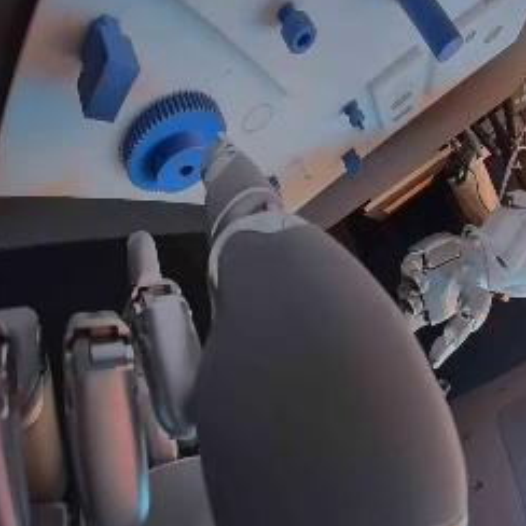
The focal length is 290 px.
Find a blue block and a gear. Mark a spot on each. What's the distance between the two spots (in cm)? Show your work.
Blue block: pixel (106, 61), depth ≈ 7.5 cm
Gear: pixel (173, 141), depth ≈ 14.1 cm
Gap across the image ≈ 1.0 cm
Depth gap = 14.1 - 7.5 = 6.6 cm
Total distance = √(gap across the image² + depth gap²) = √(1.0² + 6.6²) = 6.7 cm
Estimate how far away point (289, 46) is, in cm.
10.2
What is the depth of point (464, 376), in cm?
255.2
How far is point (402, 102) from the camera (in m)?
0.239
